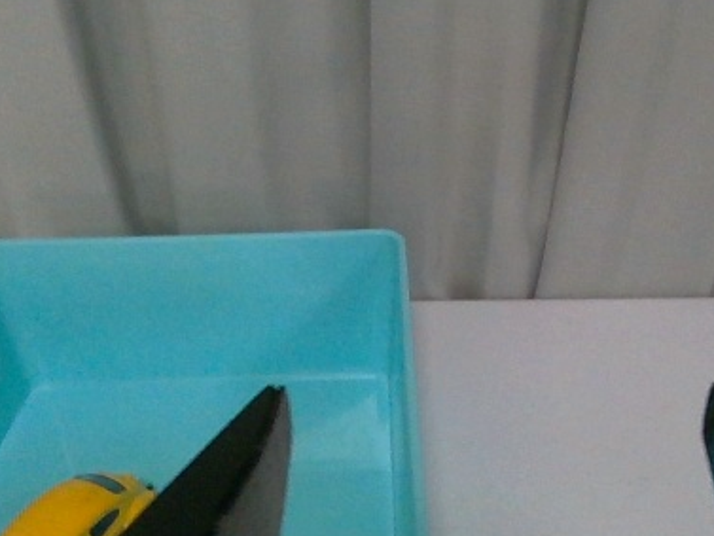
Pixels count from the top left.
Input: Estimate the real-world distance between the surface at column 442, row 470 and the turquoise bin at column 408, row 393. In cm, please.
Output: 12.1 cm
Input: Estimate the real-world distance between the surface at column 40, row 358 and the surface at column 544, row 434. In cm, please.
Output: 30.5 cm
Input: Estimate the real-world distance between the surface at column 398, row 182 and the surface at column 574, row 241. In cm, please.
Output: 13.0 cm
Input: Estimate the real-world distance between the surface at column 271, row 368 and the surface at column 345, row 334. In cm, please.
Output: 5.3 cm
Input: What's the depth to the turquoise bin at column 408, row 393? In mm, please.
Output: 318 mm
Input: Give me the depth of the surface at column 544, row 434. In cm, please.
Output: 43.8 cm
